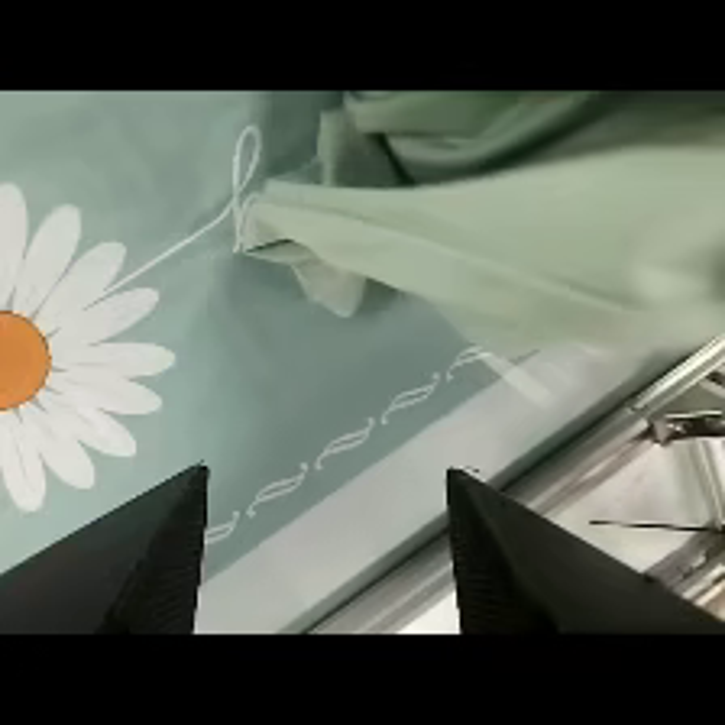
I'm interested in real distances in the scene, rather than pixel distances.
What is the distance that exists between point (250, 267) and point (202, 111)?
57 mm

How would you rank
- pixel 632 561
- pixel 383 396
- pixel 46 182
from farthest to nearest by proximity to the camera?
pixel 632 561 → pixel 383 396 → pixel 46 182

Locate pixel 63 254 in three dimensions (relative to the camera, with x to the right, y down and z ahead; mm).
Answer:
(-92, -41, 261)

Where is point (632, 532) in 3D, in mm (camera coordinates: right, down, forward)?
(161, 86, 423)

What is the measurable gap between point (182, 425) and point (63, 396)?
0.046 meters

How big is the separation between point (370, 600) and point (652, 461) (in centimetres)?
16.2

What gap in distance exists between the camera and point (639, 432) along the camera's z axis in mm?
382

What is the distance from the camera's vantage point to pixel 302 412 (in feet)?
1.041

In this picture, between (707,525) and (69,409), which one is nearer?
(69,409)

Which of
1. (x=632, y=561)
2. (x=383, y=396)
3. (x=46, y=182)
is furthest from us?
(x=632, y=561)

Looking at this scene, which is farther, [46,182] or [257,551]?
[257,551]

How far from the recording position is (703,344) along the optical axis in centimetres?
39.3

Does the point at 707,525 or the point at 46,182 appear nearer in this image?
the point at 46,182

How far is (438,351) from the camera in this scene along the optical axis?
1.093 feet

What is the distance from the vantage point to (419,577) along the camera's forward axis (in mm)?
361

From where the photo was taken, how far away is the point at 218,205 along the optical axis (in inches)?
10.87

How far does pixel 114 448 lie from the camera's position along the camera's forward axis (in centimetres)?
29.2

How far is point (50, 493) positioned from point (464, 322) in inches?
7.08

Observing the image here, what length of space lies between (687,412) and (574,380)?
0.060 metres

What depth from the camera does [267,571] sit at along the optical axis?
0.338 meters

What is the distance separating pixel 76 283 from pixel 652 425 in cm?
27.5

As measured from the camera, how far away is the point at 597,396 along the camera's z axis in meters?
0.378

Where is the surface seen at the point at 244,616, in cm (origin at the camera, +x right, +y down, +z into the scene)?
(-4.1, 10.7, 34.3)
